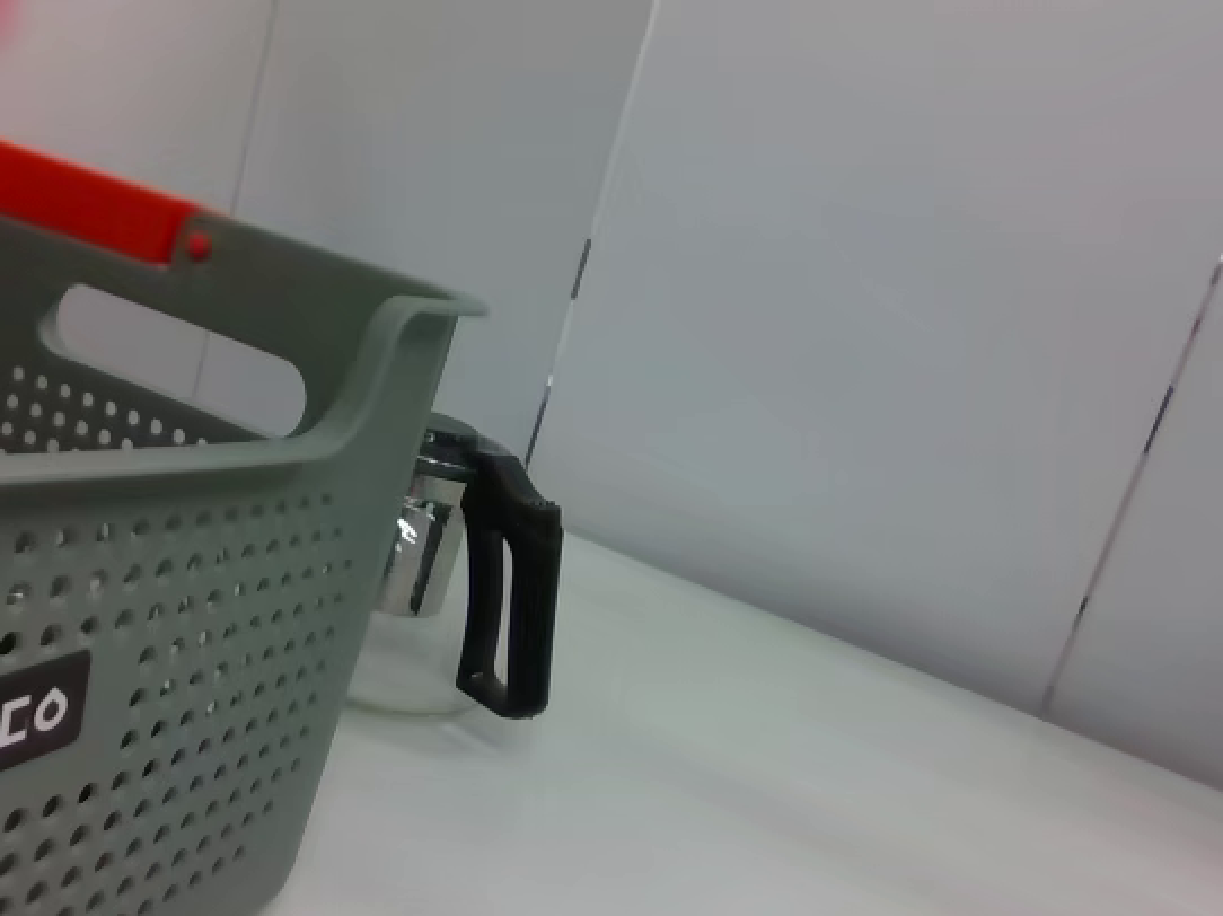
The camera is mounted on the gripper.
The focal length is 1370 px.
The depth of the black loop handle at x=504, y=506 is 0.56 m.
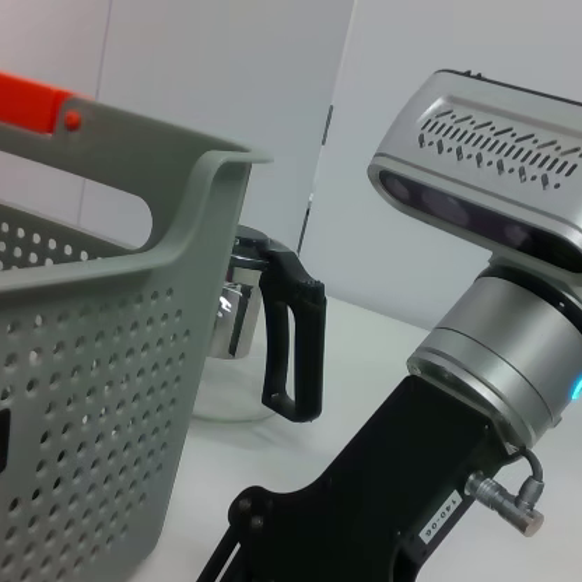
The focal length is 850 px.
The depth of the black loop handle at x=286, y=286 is 0.54 m.
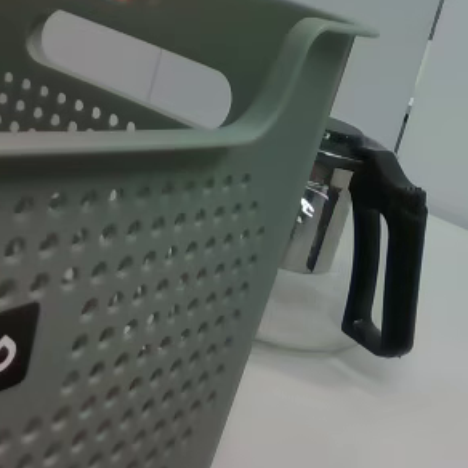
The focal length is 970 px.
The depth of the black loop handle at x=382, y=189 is 0.52 m.
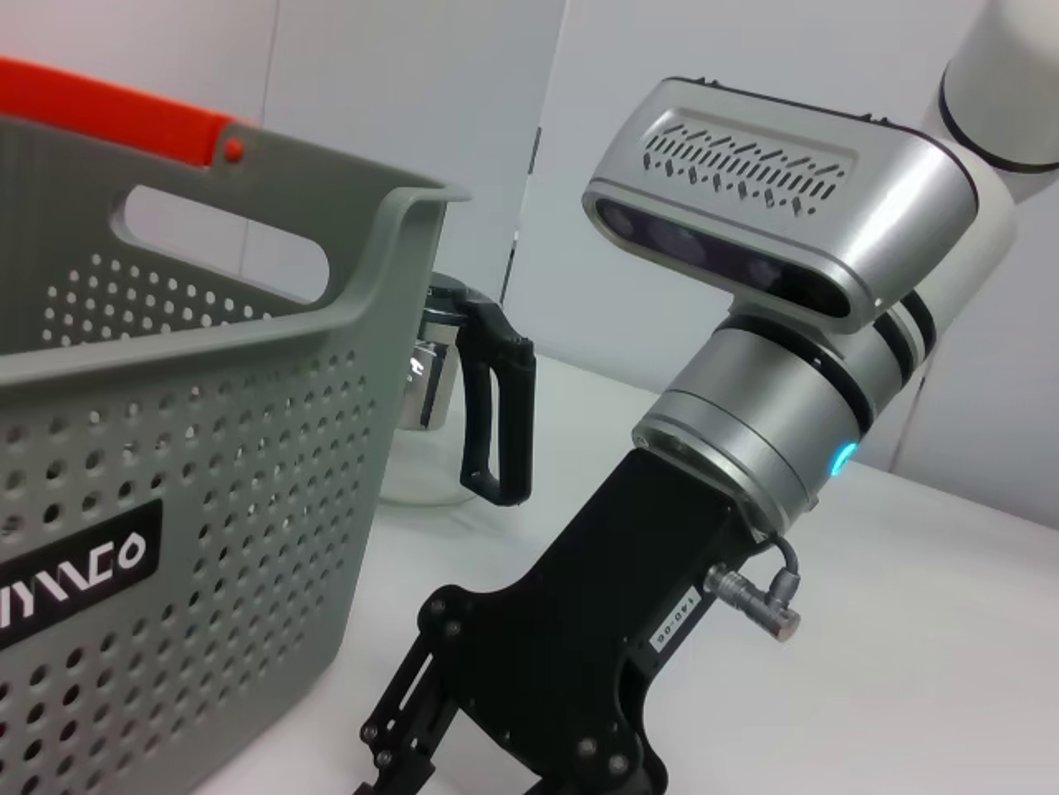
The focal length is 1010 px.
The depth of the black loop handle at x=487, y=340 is 0.53 m.
